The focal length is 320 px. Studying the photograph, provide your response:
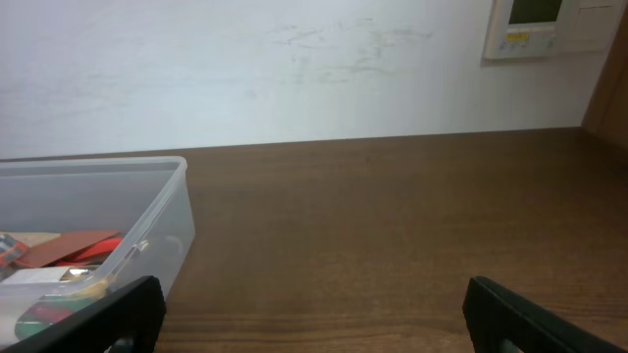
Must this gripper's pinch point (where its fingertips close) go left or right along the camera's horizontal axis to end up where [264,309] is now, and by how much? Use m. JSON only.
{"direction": "left", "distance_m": 0.043}

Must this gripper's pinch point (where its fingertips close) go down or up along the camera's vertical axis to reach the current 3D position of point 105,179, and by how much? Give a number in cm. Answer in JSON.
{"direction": "up", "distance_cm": 3.0}

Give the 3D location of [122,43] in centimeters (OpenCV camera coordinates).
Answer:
(-31.8, -22.2, 53.2)

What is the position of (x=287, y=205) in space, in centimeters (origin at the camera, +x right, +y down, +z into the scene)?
(-3.2, 4.1, 43.9)

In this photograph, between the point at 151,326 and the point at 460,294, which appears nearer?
the point at 151,326

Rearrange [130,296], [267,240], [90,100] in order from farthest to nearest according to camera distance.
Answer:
[90,100] > [267,240] > [130,296]

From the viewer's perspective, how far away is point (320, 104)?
1.967ft

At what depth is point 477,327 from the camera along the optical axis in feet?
0.290

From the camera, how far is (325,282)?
1.041 ft

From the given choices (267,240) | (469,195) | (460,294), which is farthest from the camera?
(469,195)

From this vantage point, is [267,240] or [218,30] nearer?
[267,240]

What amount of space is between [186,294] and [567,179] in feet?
1.765

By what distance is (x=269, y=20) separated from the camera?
526mm

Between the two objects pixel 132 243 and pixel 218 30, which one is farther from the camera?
pixel 218 30

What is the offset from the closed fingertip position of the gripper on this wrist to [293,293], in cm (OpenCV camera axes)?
(-1.7, 8.0, 21.3)

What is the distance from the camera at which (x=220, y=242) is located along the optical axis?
1.235ft

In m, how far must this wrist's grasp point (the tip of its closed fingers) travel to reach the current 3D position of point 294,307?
0.217

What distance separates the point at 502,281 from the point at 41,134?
0.777 meters

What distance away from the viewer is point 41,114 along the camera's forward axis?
580 millimetres

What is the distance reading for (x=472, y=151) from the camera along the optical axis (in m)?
0.565

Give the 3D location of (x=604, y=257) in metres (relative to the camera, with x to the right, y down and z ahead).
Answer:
(0.308, 0.086, 0.331)

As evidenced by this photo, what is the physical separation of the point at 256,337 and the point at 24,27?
24.22 inches

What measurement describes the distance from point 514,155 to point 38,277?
25.87 inches

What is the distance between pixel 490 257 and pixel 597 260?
0.348 feet

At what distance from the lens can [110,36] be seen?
52.5 centimetres

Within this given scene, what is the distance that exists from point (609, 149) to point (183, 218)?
692 mm

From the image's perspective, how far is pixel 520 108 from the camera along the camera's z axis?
0.623 m
